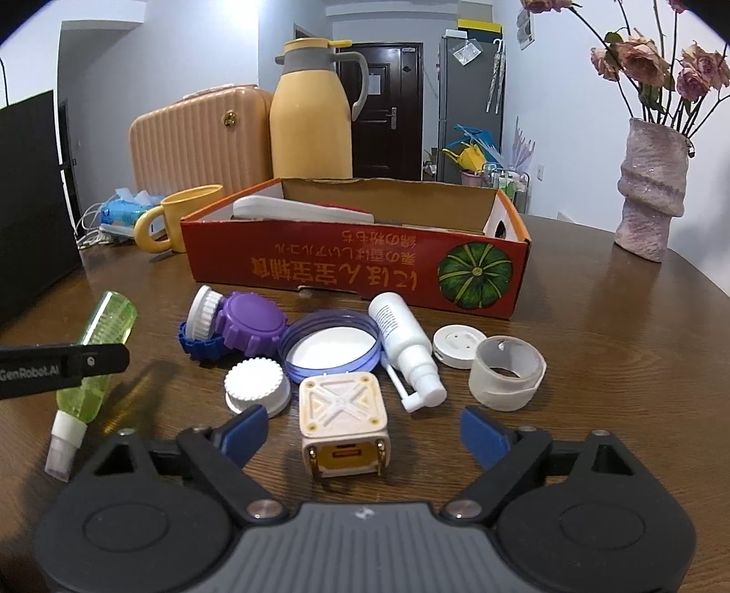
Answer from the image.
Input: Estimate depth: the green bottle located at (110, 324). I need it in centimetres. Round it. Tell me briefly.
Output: Somewhere near 17 centimeters.
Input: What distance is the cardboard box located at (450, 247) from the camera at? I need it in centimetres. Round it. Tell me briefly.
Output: The depth is 25 centimeters.
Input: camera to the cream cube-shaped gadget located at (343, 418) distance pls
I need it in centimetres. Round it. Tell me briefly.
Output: 15 centimeters, roughly.
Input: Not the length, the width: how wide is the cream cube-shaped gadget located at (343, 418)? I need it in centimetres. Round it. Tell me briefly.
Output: Roughly 4 centimeters.
